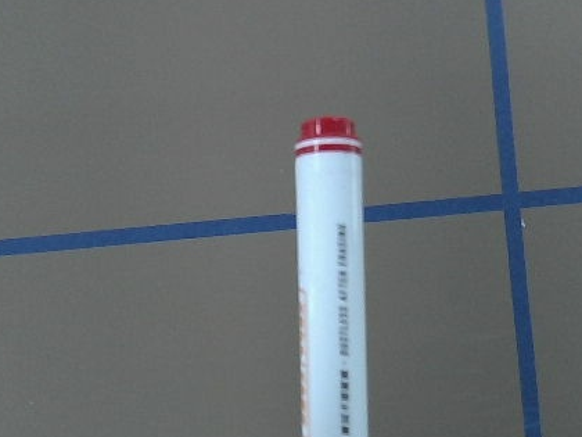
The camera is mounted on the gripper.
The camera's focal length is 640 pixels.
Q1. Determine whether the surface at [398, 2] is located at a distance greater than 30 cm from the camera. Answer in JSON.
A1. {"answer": true}

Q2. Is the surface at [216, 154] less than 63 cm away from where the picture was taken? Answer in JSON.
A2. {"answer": true}

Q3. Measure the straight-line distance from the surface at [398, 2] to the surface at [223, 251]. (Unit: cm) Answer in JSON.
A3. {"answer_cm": 18.9}

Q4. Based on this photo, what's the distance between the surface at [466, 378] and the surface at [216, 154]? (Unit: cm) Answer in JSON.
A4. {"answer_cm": 20.8}

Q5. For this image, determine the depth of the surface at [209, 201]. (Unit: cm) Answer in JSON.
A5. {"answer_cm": 40.4}

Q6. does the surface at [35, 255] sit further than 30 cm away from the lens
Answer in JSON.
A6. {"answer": true}

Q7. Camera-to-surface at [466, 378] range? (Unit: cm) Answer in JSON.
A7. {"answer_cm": 39.3}

